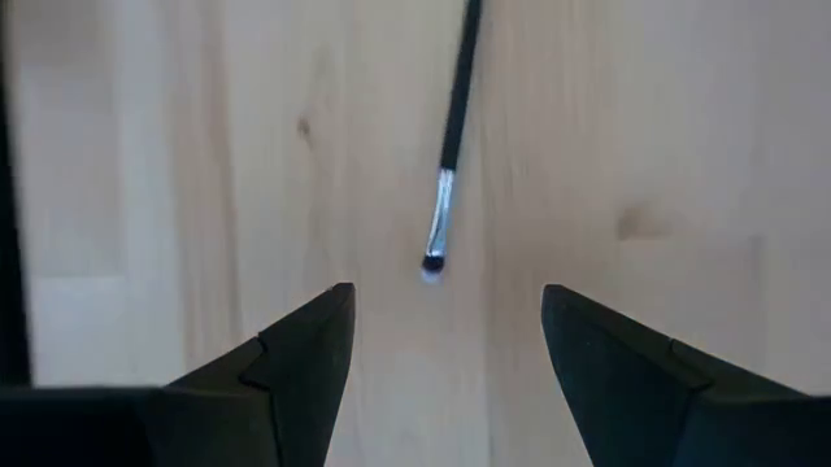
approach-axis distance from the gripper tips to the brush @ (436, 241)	4.6 cm
